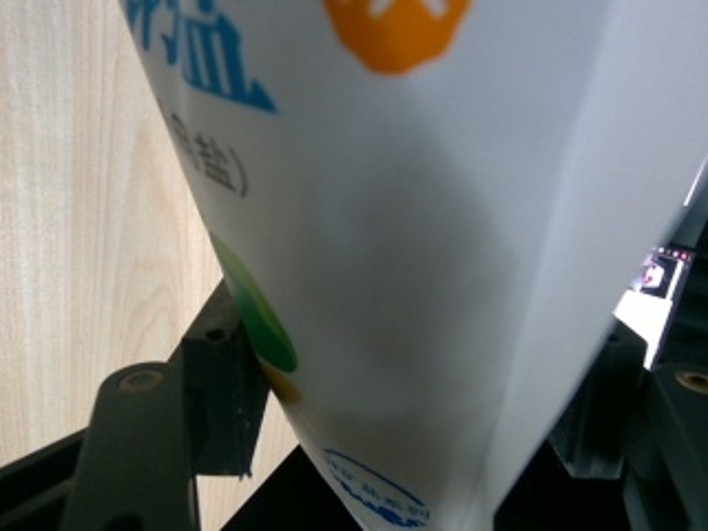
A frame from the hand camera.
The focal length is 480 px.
Point column 47, row 332: how much farther than point column 563, row 204?
12.9 cm
camera-to-point column 58, row 129 minus camera-to-point column 344, row 372?
9.4 cm
How much farther from the camera is point column 80, row 220 than point column 317, row 357?
11.2 cm
distance camera point column 403, row 304
6.0 cm
